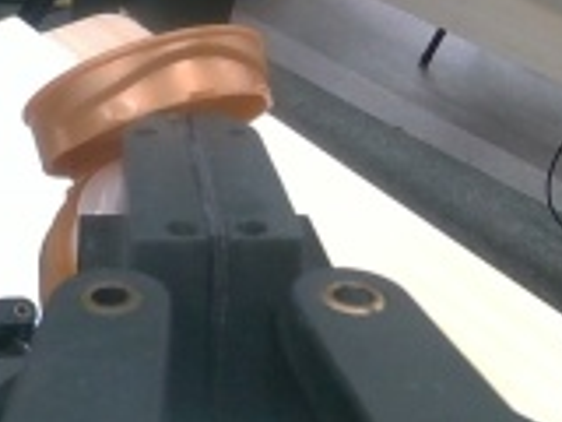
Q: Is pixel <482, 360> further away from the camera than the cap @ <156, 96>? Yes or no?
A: Yes
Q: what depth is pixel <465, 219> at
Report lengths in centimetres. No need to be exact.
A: 156 centimetres
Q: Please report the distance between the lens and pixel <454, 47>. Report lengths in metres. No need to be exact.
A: 2.01 metres
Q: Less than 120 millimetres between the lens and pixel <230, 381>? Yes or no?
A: Yes
